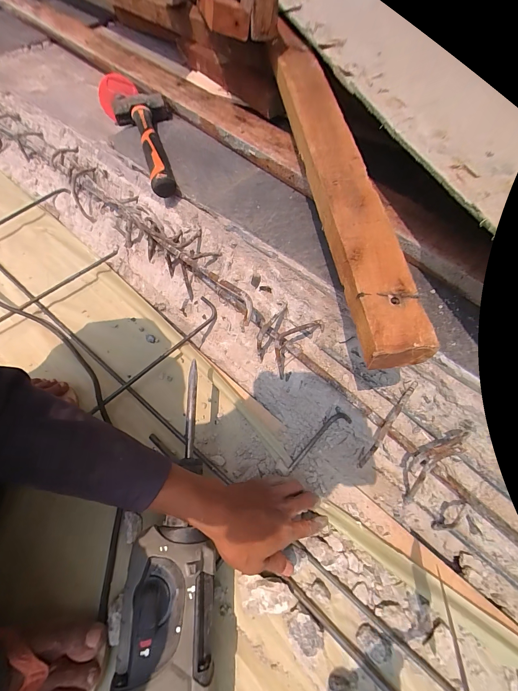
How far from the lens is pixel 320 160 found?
0.327 metres

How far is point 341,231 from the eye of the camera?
0.287 meters

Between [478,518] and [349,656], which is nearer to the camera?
[349,656]

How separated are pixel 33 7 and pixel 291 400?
1.141m

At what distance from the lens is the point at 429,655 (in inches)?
11.92

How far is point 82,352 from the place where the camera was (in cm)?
48.7

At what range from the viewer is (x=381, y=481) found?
425 millimetres

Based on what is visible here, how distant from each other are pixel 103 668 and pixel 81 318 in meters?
0.476

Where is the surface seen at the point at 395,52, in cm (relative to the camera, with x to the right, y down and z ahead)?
(17.6, -37.7, 37.3)

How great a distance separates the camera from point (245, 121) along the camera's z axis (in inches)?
20.01

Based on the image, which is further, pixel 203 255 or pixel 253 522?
pixel 203 255

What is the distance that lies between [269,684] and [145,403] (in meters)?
0.354

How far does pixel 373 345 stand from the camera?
24.2 cm

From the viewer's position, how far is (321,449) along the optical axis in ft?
1.385

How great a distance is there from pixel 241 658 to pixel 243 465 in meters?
0.191

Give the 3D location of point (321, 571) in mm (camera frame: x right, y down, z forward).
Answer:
(74, 268, 343)

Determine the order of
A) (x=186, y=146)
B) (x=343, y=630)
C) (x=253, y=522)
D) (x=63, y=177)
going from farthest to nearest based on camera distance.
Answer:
(x=63, y=177), (x=186, y=146), (x=343, y=630), (x=253, y=522)

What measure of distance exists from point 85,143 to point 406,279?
2.241ft

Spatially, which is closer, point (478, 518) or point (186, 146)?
point (478, 518)

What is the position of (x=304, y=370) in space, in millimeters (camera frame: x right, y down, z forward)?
(67, 37, 428)

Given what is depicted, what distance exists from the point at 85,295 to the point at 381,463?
0.590 meters

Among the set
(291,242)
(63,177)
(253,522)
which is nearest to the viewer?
(253,522)

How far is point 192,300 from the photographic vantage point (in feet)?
1.703
